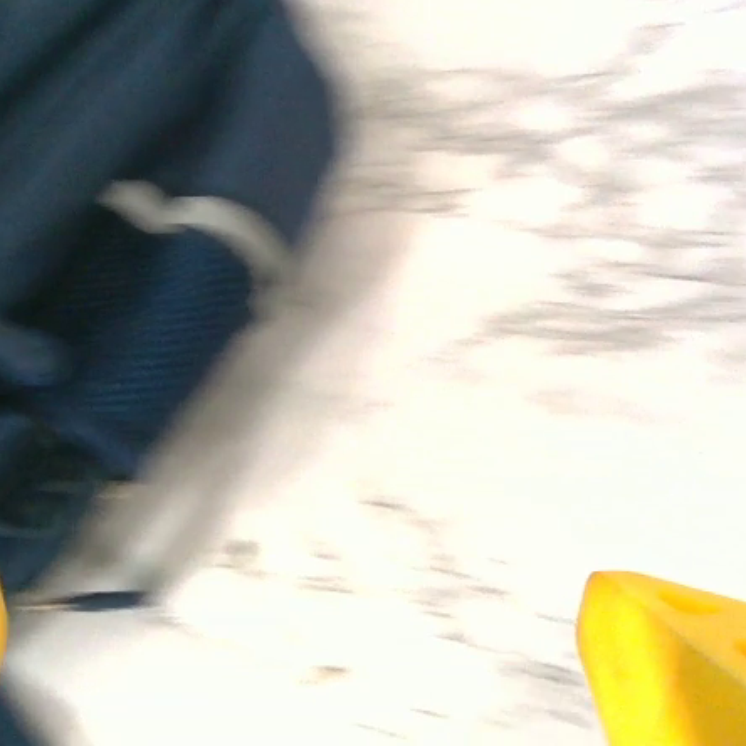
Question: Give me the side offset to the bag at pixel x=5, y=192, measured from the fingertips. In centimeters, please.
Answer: 8.3 to the left

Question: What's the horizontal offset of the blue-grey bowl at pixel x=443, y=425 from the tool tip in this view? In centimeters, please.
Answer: No blue-grey bowl in view.

